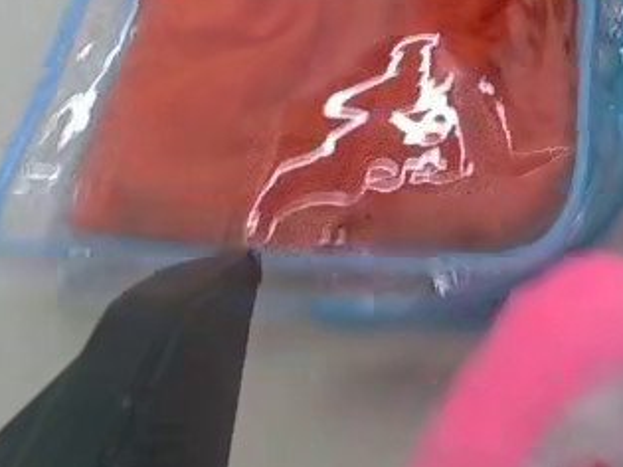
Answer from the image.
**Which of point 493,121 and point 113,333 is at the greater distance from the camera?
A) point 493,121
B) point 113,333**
A

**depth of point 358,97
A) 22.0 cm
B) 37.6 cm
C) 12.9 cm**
A

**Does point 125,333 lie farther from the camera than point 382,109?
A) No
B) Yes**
A

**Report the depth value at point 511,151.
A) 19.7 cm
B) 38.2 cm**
A

